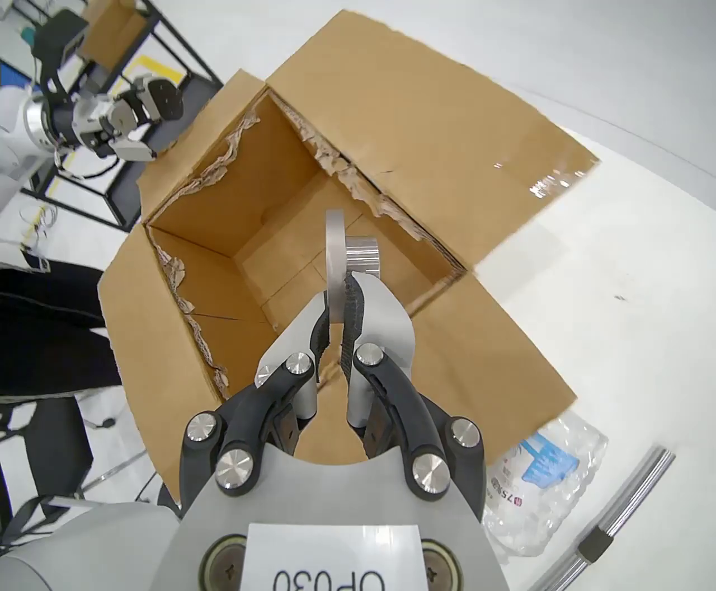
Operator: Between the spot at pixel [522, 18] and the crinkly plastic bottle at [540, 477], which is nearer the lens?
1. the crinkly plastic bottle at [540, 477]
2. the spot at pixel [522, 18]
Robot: 1. the crinkly plastic bottle at [540, 477]
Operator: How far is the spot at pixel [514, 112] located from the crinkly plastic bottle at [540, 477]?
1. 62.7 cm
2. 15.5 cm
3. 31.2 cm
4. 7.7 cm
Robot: 3. 31.2 cm
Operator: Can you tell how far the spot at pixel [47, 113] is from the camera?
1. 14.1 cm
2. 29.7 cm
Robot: 2. 29.7 cm
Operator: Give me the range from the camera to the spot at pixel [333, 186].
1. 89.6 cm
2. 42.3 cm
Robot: 2. 42.3 cm
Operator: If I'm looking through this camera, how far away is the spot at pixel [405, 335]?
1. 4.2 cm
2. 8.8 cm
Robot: 2. 8.8 cm
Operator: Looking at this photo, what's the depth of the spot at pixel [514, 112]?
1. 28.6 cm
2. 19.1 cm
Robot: 2. 19.1 cm
